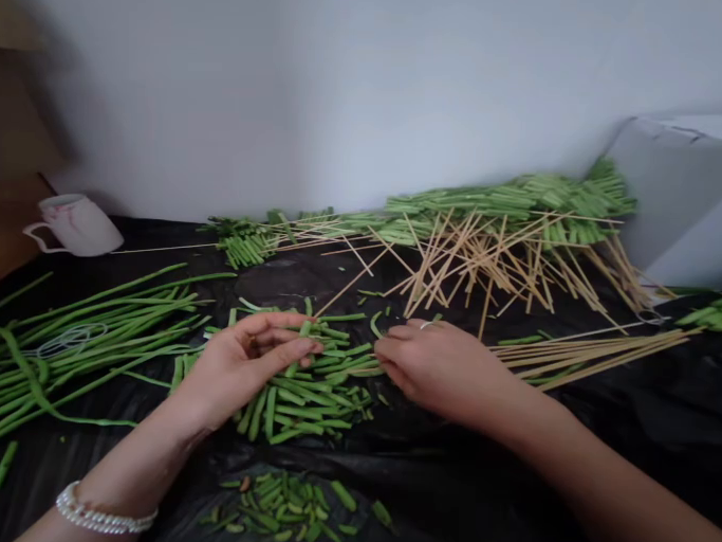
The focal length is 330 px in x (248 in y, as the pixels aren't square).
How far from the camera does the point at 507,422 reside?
210mm

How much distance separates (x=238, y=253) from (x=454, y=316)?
1.125ft

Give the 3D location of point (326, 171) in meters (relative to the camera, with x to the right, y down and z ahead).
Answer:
(-0.068, -0.240, 0.609)

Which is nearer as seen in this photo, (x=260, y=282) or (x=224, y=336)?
(x=224, y=336)

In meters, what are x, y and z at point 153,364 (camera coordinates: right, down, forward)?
(-0.229, 0.136, 0.330)

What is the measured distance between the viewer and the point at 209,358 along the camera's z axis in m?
0.23

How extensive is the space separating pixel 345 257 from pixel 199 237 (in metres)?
0.28

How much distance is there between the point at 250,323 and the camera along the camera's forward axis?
0.846 ft

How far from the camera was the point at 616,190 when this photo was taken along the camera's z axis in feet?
1.70

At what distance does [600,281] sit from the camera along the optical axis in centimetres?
48.6

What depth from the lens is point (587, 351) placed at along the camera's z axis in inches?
14.49

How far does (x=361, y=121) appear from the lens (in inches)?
23.11

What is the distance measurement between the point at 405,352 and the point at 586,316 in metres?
0.30

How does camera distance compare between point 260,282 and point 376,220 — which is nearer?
point 260,282

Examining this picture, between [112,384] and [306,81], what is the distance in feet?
2.11

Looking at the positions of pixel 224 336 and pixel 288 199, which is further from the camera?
pixel 288 199

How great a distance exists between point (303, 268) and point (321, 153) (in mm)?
290

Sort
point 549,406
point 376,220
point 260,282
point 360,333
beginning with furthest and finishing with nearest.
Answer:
point 376,220
point 260,282
point 360,333
point 549,406

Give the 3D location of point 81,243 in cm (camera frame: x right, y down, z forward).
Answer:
(-46.5, -6.1, 49.0)

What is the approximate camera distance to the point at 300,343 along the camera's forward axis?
0.843ft

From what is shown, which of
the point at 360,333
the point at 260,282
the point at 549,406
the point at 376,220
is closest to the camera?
the point at 549,406

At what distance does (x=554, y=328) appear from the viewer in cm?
41.1

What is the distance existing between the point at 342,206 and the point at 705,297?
1.714 feet
